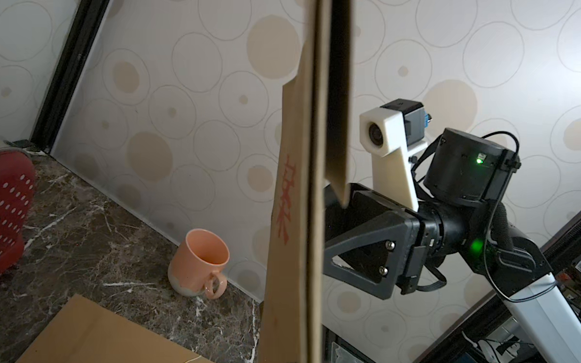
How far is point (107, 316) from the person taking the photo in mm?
499

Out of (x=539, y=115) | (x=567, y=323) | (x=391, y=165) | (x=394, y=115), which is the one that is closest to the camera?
(x=394, y=115)

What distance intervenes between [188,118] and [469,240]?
58.4 cm

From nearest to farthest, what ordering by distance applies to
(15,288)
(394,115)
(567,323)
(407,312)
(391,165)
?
(394,115) → (391,165) → (567,323) → (15,288) → (407,312)

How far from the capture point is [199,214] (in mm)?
767

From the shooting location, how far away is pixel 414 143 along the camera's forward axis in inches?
10.44

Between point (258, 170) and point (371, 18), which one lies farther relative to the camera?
point (258, 170)

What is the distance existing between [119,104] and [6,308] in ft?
1.375

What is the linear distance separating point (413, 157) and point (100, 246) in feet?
1.861

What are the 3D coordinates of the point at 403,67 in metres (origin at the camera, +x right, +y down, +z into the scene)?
(0.217, -0.202, 0.616)

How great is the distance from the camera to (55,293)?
48.9 centimetres

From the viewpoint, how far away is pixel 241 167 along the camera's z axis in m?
0.720

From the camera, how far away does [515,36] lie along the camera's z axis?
0.574 metres

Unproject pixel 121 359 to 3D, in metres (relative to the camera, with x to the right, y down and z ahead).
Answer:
(-0.238, 0.236, 0.462)

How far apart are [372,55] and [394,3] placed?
89 mm

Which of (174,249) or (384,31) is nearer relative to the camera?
(384,31)

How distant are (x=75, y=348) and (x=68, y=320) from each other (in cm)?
4.2

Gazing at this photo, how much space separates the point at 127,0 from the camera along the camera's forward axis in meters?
0.661

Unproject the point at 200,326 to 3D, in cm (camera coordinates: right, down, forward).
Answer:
(-16.2, 24.8, 58.9)

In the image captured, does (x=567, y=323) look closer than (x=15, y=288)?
Yes

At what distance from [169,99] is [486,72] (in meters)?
0.629

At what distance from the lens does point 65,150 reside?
30.31 inches

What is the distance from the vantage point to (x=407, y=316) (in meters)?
0.760
